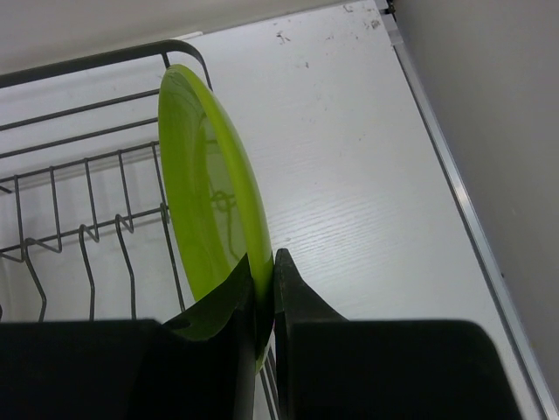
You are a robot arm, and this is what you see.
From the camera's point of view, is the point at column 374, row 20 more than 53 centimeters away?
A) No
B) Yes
A

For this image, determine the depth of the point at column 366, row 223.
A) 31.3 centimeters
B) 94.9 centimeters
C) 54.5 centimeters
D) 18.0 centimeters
A

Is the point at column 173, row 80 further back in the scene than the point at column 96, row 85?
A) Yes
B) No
B

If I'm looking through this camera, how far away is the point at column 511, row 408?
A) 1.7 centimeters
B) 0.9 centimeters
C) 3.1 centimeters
C

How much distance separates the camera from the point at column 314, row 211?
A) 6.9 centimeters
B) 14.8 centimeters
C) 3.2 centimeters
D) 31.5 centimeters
D

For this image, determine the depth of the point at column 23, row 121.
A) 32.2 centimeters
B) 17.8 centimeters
A

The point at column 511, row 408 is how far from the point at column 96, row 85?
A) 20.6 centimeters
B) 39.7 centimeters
B

